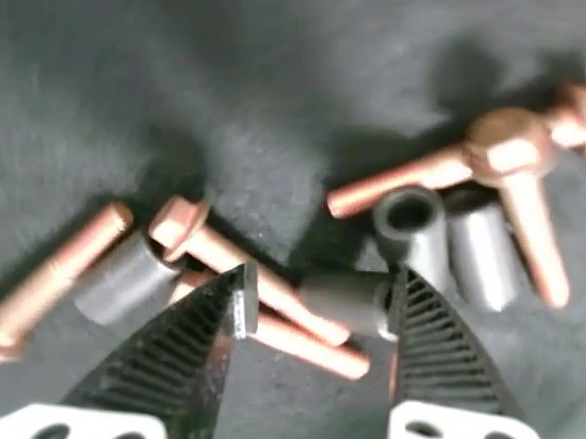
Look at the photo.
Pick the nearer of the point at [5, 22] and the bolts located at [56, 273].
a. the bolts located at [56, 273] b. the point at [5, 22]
b
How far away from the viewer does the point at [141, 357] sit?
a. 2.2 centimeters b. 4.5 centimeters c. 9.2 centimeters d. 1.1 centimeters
c
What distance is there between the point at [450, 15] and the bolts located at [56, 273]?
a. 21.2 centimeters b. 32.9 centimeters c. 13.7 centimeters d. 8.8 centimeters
c
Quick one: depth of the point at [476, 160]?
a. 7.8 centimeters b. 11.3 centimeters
b
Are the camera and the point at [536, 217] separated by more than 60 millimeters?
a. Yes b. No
a
